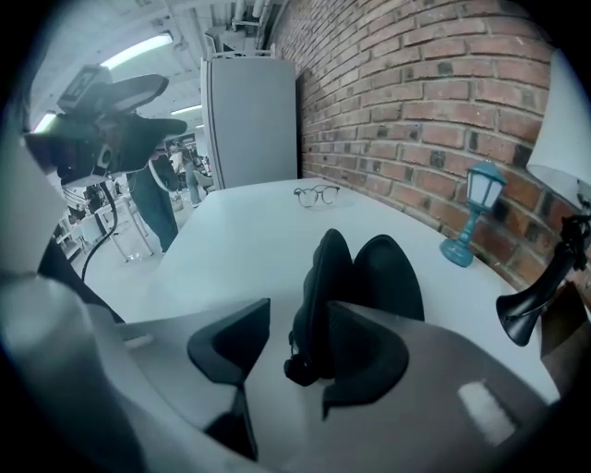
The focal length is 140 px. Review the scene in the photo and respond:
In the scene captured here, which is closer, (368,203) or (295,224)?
(295,224)

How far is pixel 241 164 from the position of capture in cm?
75.0

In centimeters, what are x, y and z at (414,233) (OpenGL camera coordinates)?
(25.7, -0.3, -26.3)

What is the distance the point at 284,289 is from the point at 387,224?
0.274 m

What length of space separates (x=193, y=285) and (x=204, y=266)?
0.038m

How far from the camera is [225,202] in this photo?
1.487 ft

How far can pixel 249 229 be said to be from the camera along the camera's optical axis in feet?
0.957

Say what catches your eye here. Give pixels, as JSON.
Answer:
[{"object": "case", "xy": [369, 272]}]

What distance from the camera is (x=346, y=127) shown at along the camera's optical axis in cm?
47.2

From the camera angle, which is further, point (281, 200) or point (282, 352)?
point (281, 200)

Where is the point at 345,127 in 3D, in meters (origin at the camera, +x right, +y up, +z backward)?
(0.187, 0.424, -0.477)

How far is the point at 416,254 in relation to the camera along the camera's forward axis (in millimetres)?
204

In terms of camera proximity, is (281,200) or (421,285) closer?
(421,285)

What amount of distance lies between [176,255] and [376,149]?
0.605 meters

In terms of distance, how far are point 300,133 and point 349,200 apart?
72.6 centimetres

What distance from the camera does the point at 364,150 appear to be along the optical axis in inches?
16.99

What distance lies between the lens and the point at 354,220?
0.317 meters

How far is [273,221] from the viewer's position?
32.1 cm
